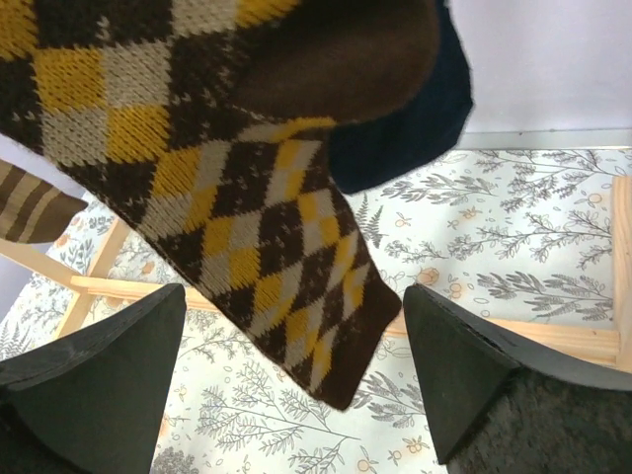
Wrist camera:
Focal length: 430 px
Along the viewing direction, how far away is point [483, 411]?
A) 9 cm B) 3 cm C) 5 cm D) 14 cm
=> A) 9 cm
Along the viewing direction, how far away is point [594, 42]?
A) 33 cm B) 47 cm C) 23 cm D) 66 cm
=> A) 33 cm
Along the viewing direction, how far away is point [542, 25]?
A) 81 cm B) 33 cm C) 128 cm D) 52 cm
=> B) 33 cm
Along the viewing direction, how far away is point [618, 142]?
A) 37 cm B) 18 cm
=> A) 37 cm
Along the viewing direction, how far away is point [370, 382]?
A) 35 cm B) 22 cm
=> A) 35 cm
